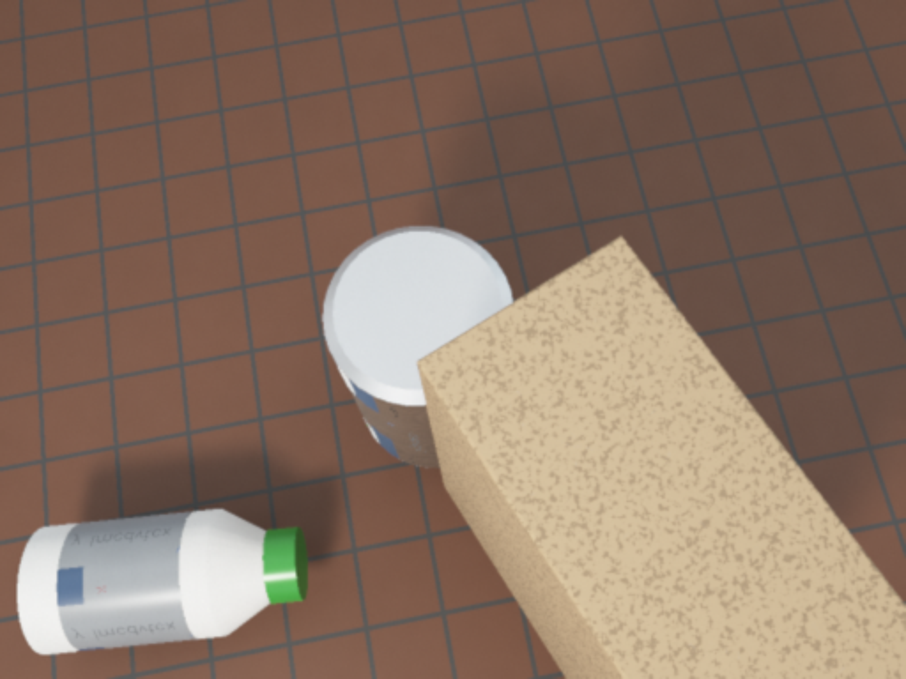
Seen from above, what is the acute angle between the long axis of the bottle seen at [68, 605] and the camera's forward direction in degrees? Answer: approximately 89 degrees
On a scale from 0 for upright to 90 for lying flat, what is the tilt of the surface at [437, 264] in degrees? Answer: approximately 90 degrees
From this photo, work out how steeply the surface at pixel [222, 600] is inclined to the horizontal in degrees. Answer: approximately 46 degrees
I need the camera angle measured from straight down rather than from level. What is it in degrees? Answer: approximately 19 degrees
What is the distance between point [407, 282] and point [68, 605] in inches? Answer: approximately 7.3 inches
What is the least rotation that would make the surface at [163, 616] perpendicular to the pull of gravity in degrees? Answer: approximately 41 degrees
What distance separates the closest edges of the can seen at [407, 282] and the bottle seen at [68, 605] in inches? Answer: approximately 2.0 inches
